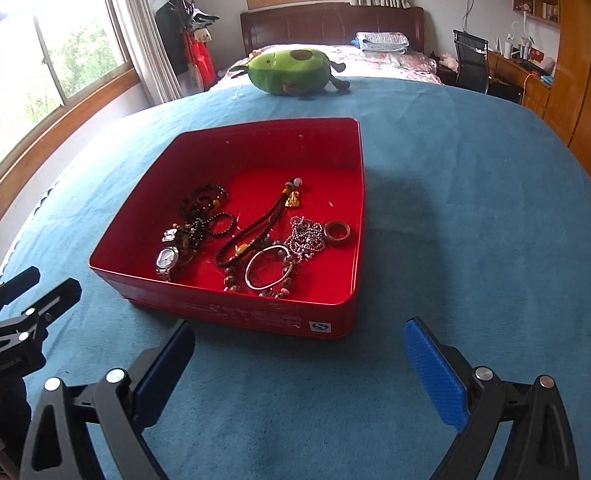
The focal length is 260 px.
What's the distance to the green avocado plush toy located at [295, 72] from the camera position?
around 45.5 centimeters
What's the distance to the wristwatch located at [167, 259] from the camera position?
around 24.6 centimeters
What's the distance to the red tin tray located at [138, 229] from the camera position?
around 26.7 centimeters
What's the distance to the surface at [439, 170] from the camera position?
around 29.9 centimeters
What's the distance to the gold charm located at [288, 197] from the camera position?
around 29.9 centimeters
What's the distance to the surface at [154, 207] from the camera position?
around 29.1 centimeters
